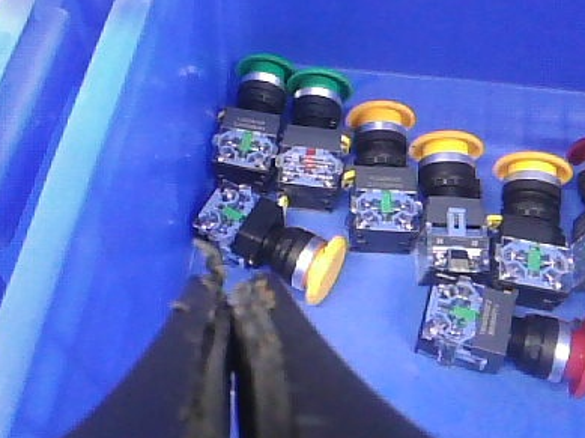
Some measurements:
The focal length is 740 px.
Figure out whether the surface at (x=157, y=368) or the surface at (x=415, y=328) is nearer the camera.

The surface at (x=157, y=368).

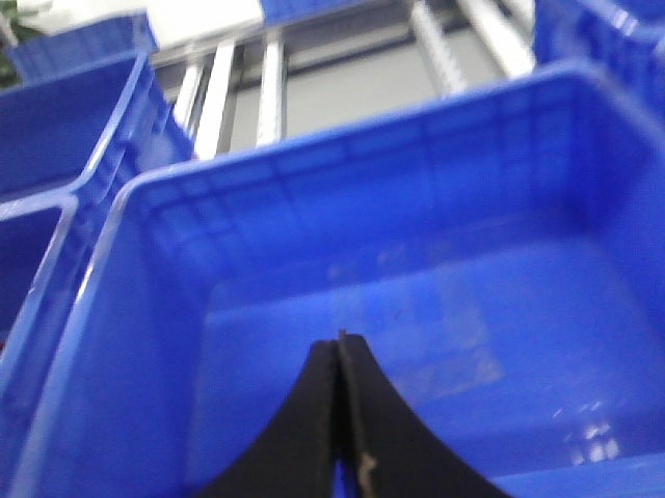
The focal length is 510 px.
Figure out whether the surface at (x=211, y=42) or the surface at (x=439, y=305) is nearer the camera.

The surface at (x=439, y=305).

